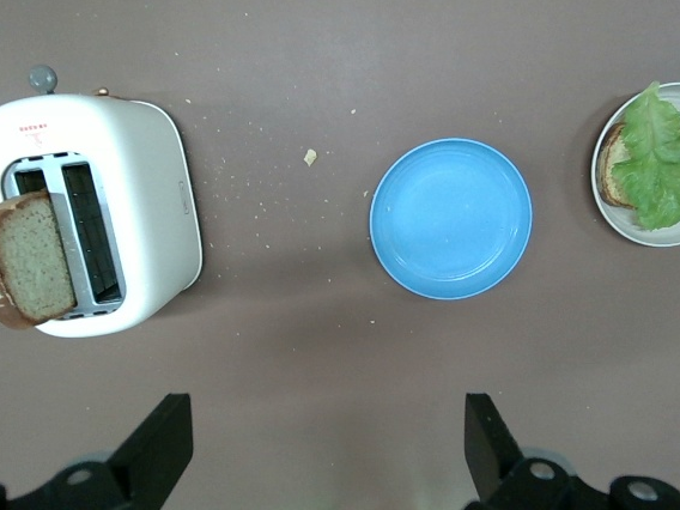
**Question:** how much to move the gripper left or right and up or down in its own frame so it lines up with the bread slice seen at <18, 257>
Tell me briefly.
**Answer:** Move the gripper 26.1 centimeters left and 2.0 centimeters up.

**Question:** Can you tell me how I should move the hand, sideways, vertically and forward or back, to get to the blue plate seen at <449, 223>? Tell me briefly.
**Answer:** Looks like 12.2 centimeters right, 3.1 centimeters up and 42.0 centimeters forward.

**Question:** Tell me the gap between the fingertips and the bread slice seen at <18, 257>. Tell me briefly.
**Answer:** Looks like 33.2 centimeters.

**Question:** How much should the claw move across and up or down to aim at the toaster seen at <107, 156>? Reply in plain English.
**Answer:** Needs 21.0 centimeters left and 10.3 centimeters up to point at the toaster.

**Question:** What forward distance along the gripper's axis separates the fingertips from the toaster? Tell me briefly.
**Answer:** 24.8 centimeters along the approach axis.

